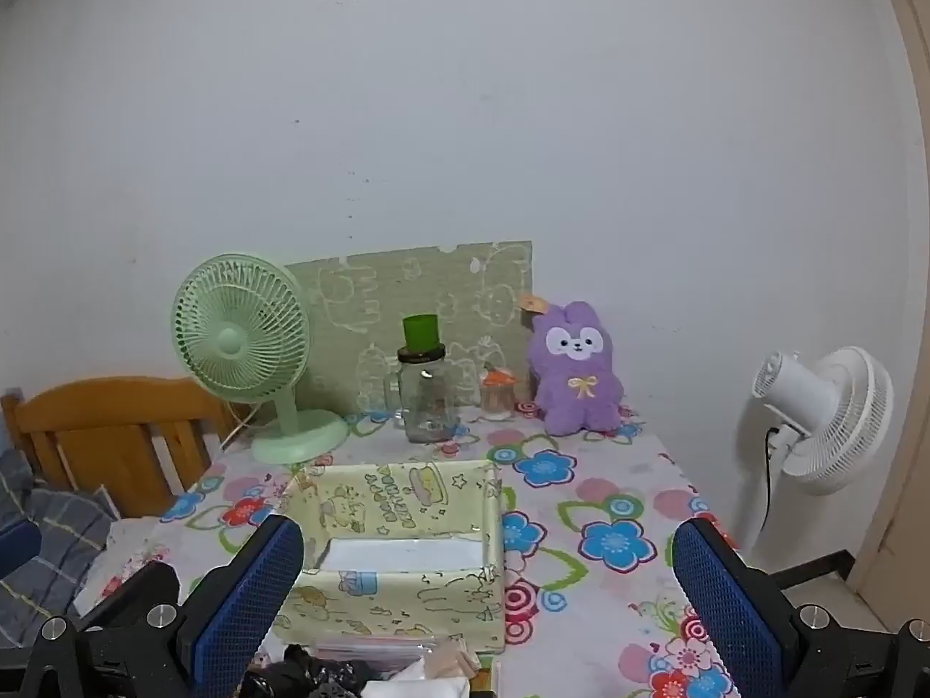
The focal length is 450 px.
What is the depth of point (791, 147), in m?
0.638
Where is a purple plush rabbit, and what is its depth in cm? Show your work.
Location: (568, 352)
Edge pixels: (537, 376), (611, 363)
Span in pixels = √((611 - 537)² + (376 - 363)²) = 75 px
Actual span ≈ 11.8 cm
Depth = focal length · actual span / span in pixels = 450 · 11.8 / 75 = 70.8 cm
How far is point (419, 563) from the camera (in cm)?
40.7
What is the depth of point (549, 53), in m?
0.588
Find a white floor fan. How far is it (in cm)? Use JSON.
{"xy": [834, 408], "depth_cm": 60.9}
